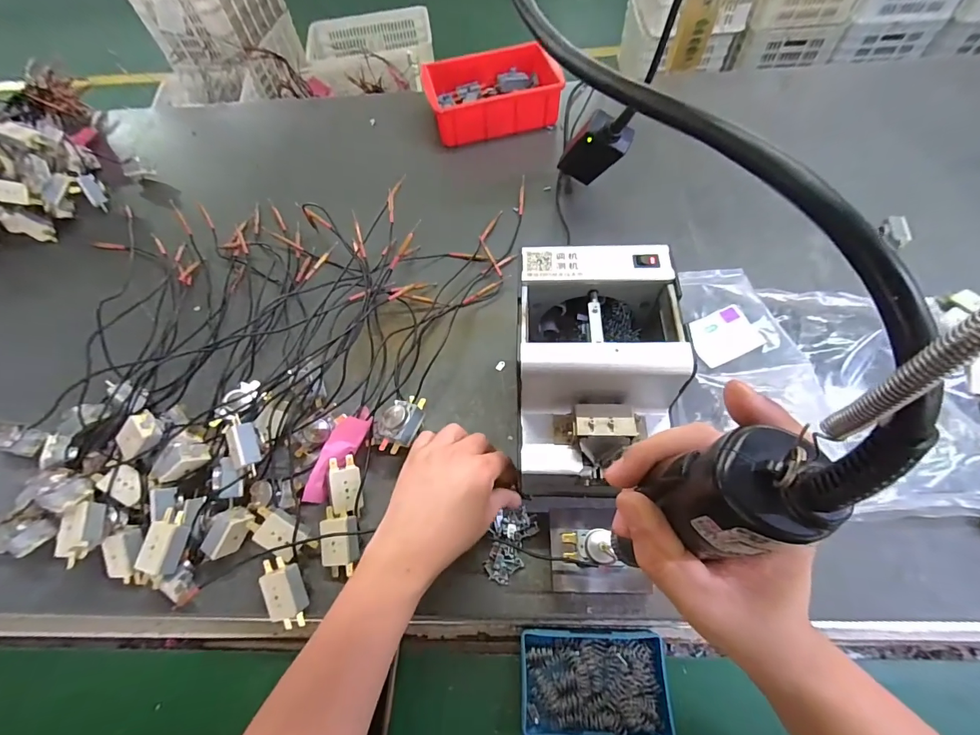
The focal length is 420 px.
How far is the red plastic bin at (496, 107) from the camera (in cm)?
66.7
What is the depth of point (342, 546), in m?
0.36
